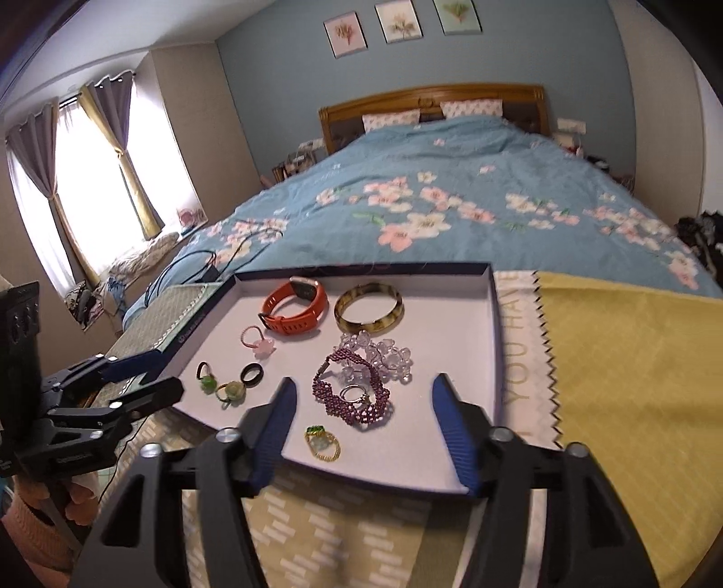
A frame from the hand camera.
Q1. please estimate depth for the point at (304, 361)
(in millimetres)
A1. 225mm

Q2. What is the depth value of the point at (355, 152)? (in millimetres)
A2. 1497mm

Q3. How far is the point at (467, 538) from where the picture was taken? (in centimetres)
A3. 10.0cm

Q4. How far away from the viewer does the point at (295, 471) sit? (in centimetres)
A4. 15.3cm

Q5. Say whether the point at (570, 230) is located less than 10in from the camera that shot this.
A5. no

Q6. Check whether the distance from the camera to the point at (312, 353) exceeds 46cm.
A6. no

